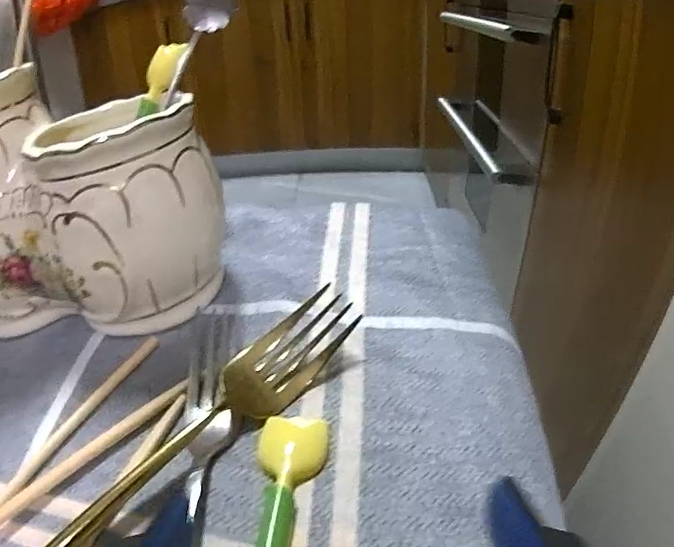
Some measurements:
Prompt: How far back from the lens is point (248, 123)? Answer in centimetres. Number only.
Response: 160.3

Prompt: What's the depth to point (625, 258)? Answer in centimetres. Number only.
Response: 36.9

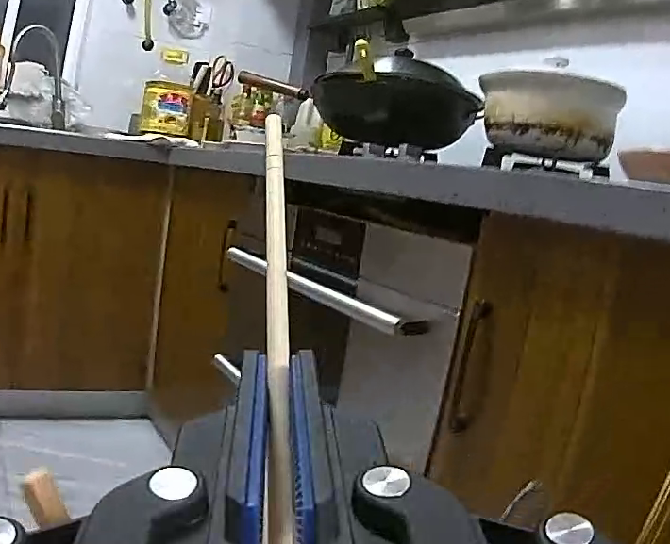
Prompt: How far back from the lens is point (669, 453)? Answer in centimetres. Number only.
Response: 42.2

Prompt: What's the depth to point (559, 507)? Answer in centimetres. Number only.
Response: 51.1

